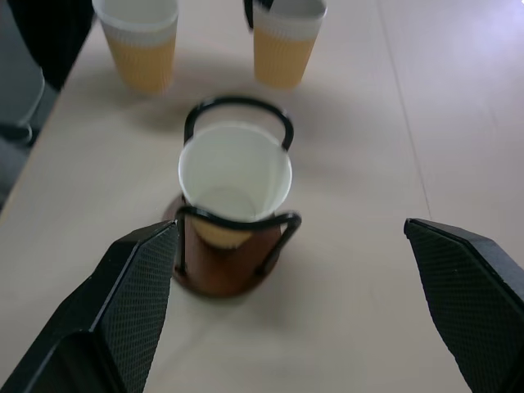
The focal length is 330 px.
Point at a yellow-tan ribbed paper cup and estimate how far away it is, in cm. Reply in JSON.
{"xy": [288, 28], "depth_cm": 29.5}
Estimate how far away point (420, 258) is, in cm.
9.5
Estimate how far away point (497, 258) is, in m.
0.070
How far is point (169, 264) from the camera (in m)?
0.094
